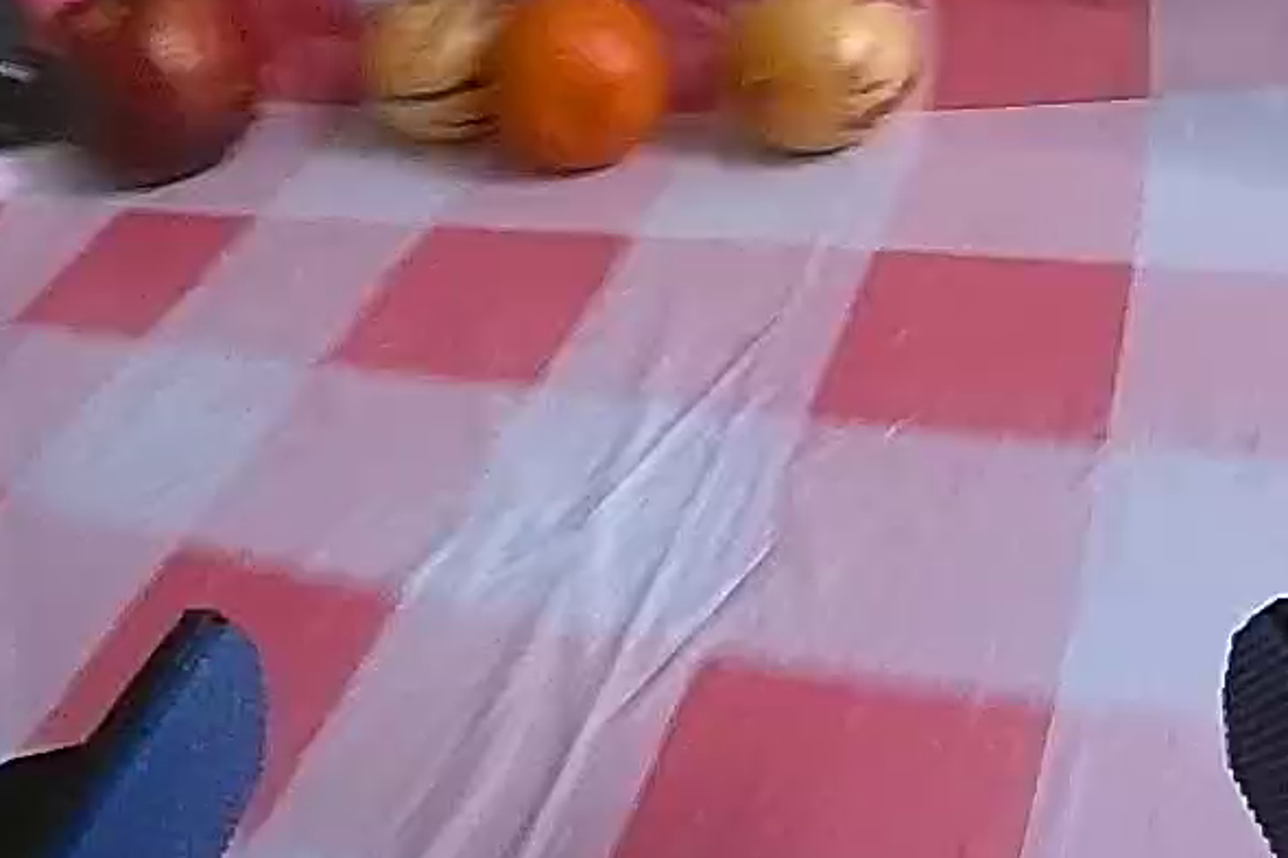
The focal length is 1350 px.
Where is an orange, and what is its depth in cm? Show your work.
Position in the image: (581, 75)
Endpoints: (492, 78), (666, 78)
Apparent size = 666 - 492 = 174 px
Physical size ≈ 4.2 cm
Distance from the camera = focal length × physical size / apparent size = 1350 × 4.2 / 174 = 32.6 cm
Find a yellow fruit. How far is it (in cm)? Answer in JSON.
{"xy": [824, 44], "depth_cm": 30.1}
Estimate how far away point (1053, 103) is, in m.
0.315
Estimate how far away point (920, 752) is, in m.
0.185
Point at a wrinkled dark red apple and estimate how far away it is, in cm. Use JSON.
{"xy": [156, 55], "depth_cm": 34.3}
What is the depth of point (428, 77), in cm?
33.4
